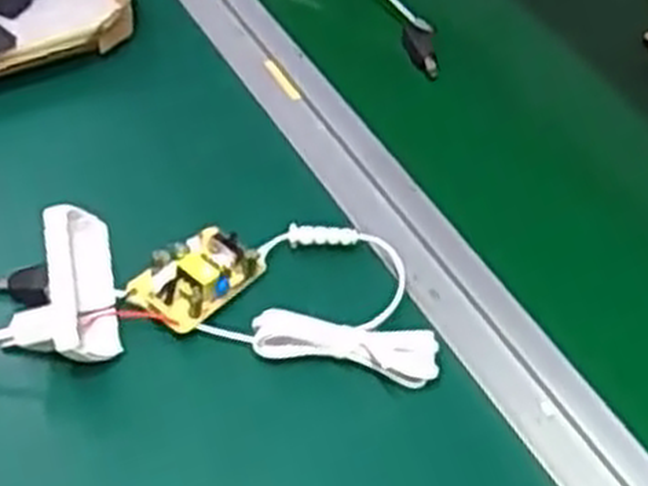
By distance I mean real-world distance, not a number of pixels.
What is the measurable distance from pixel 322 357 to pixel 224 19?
249 millimetres

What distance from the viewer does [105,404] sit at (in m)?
0.428

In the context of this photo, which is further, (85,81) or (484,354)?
(85,81)

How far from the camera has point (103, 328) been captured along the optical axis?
42.9 cm

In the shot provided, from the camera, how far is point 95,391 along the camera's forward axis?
43.0cm

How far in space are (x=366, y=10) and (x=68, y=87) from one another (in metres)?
0.178

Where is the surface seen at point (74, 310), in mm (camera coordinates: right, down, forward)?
(-97, 26, 417)

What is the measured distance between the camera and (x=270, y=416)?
42.1 centimetres

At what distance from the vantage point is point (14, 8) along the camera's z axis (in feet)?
1.864

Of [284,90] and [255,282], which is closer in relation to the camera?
[255,282]

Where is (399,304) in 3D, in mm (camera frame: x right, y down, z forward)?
(33, 27, 446)

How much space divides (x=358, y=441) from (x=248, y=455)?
4.3 centimetres

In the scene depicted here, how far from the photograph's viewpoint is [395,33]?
23.95 inches

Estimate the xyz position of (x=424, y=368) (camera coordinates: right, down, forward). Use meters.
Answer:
(0.041, 0.051, 0.424)

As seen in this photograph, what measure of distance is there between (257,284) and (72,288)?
82 mm

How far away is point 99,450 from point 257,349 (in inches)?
2.84

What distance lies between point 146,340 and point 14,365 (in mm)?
53

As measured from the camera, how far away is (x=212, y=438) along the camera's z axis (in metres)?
0.419

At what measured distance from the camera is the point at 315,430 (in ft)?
1.362

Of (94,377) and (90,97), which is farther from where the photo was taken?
(90,97)

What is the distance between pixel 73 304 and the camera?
0.418m
